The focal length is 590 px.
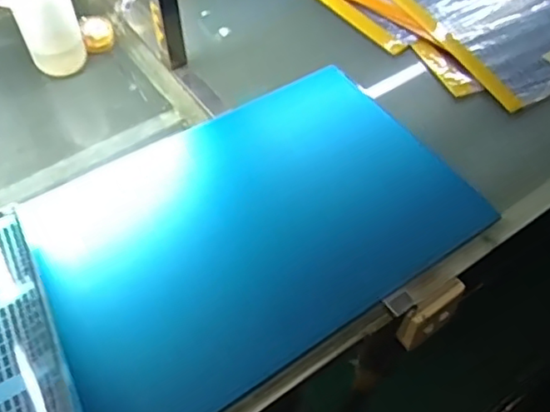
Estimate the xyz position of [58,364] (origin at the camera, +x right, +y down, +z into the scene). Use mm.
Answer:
(-199, 147, 560)

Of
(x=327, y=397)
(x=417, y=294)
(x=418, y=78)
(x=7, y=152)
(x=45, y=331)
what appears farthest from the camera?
(x=327, y=397)

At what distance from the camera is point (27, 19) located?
83.7cm

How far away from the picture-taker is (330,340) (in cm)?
63.7

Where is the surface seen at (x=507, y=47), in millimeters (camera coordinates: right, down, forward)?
(384, -262, 963)

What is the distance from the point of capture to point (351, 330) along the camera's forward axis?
65.6 cm

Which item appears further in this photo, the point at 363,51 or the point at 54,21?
the point at 363,51

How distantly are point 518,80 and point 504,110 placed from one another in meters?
0.05

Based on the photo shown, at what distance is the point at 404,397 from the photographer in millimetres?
1129

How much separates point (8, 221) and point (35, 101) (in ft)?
0.91

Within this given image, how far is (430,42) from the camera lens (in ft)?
3.15

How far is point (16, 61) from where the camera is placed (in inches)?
36.44

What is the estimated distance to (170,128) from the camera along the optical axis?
0.84m

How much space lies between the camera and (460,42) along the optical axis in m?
0.96

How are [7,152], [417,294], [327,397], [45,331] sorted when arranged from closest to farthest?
[45,331]
[417,294]
[7,152]
[327,397]

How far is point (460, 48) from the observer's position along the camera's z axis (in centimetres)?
93.8

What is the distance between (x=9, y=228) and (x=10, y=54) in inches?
14.69

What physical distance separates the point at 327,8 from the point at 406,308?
23.17 inches

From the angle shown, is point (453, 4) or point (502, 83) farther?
point (453, 4)

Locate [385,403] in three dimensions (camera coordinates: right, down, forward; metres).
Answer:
(0.221, 0.394, 1.163)

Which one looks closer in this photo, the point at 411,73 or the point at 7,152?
the point at 7,152

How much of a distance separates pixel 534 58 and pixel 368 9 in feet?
0.94

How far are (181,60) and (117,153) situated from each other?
195 millimetres
